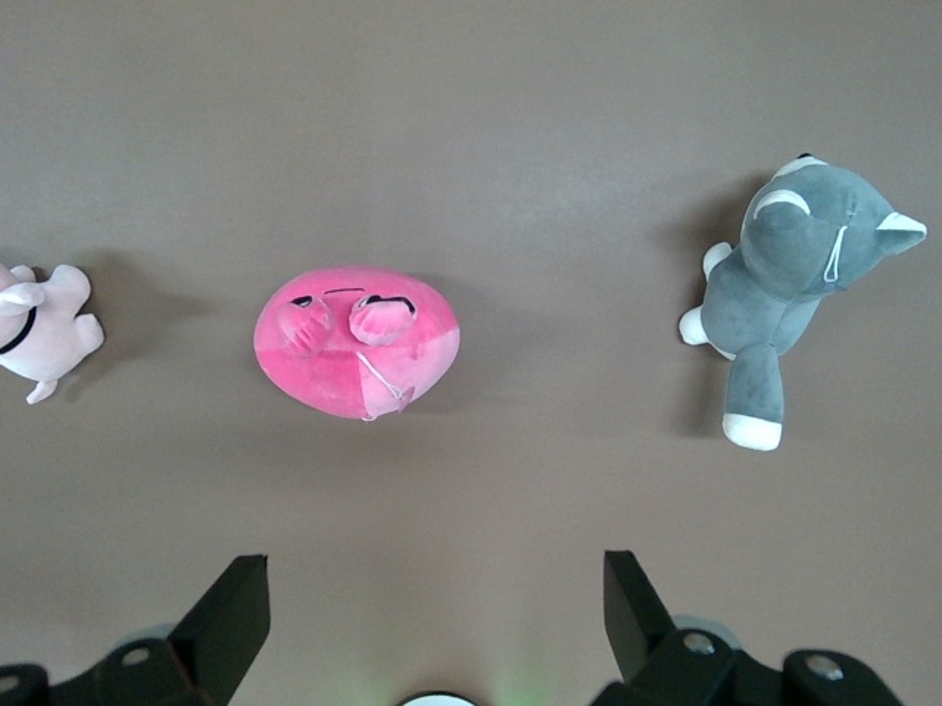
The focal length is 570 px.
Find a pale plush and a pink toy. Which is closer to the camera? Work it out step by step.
Pale plush: at (47, 339), depth ≈ 55.9 cm
Pink toy: at (355, 341), depth ≈ 46.8 cm
Depths: 46.8 < 55.9
Answer: pink toy
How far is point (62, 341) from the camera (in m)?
0.575
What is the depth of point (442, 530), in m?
0.662
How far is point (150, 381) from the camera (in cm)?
63.1
